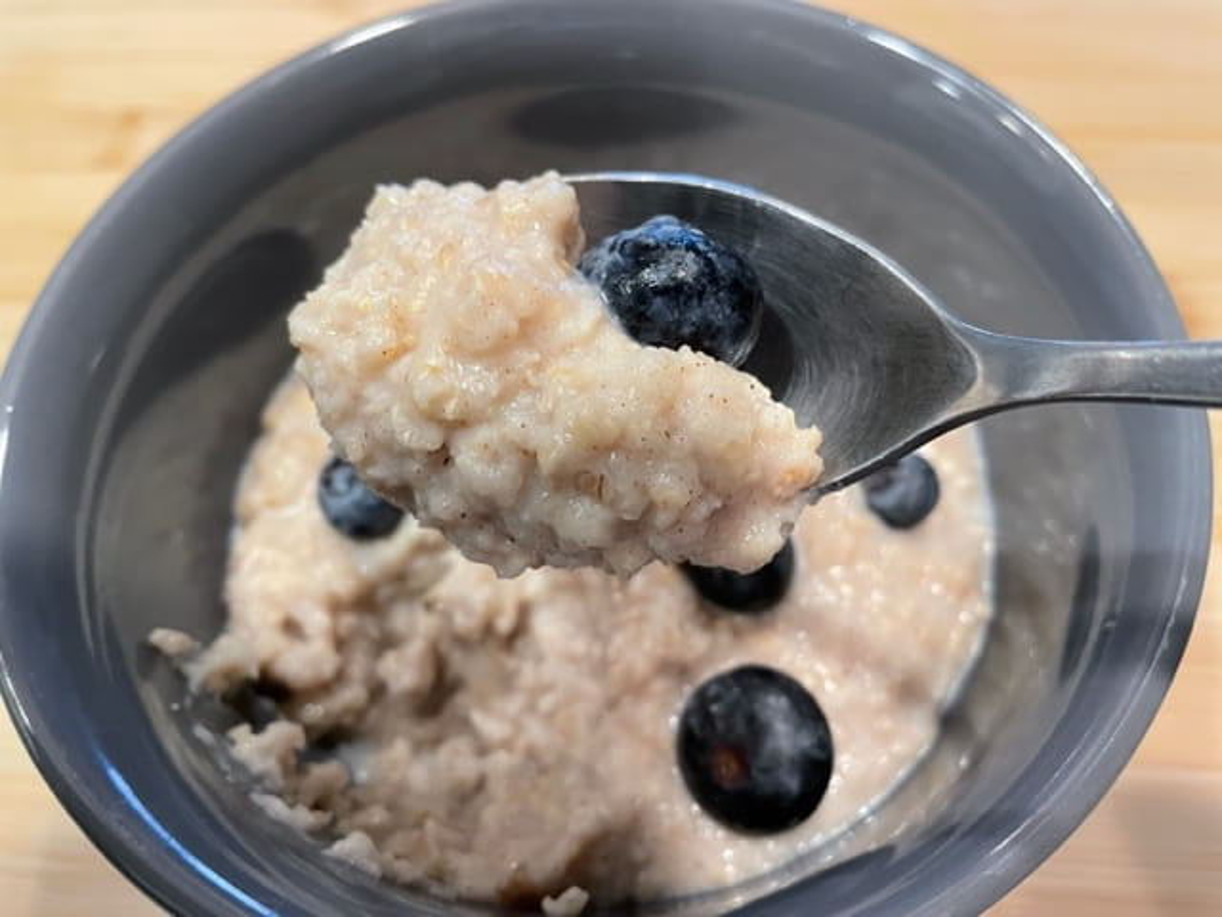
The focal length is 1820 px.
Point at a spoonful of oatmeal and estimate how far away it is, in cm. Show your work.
Pixel: (552, 383)
Endpoints: (319, 287), (808, 493)
Size in pixels = √((808 − 319)² + (493 − 287)²) = 531 px
True size ≈ 5.1 cm
Depth = focal length × true size / size in pixels = 1820 × 5.1 / 531 = 17.5 cm
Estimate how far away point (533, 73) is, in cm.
21.7
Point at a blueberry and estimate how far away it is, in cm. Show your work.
Pixel: (678, 289)
Endpoints: (590, 249), (757, 327)
Size in pixels = √((757 − 590)² + (327 − 249)²) = 184 px
True size ≈ 1.8 cm
Depth = focal length × true size / size in pixels = 1820 × 1.8 / 184 = 17.8 cm
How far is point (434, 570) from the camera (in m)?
0.22
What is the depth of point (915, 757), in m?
0.21
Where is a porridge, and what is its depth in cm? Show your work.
Pixel: (558, 646)
Endpoints: (243, 474), (942, 709)
Size in pixels = √((942 − 243)² + (709 − 474)²) = 737 px
True size ≈ 8.6 cm
Depth = focal length × true size / size in pixels = 1820 × 8.6 / 737 = 21.2 cm
